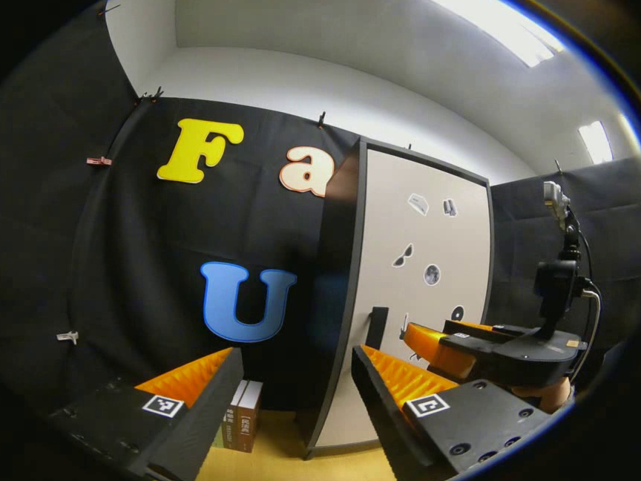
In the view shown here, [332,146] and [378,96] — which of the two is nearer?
[332,146]

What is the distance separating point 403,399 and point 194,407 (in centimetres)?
8.9

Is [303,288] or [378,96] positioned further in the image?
[378,96]

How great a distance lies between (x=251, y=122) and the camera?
77.9 centimetres

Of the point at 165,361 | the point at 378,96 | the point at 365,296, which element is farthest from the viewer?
the point at 378,96

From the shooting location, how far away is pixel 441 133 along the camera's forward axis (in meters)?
1.186

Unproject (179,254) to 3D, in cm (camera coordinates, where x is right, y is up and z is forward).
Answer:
(-43.7, -5.3, 64.3)

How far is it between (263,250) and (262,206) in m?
0.165

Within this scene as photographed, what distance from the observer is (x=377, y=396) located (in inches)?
3.37

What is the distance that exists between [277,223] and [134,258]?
492mm

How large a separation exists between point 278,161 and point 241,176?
0.151 metres

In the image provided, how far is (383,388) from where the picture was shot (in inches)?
3.54

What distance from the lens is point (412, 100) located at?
119.4cm

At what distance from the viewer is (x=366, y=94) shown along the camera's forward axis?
1067mm

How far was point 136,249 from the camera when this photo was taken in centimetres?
56.8

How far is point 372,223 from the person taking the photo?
409 millimetres

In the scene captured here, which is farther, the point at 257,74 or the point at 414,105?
the point at 414,105

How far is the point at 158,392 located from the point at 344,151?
0.974 metres

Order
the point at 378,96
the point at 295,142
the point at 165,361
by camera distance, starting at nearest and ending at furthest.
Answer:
the point at 165,361, the point at 295,142, the point at 378,96

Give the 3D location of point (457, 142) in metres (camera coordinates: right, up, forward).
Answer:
(0.898, 0.701, 1.219)

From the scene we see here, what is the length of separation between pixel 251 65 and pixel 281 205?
34.52 inches

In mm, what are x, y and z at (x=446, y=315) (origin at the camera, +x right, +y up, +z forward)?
(249, -163, 397)

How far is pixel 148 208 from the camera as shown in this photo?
60.0 cm
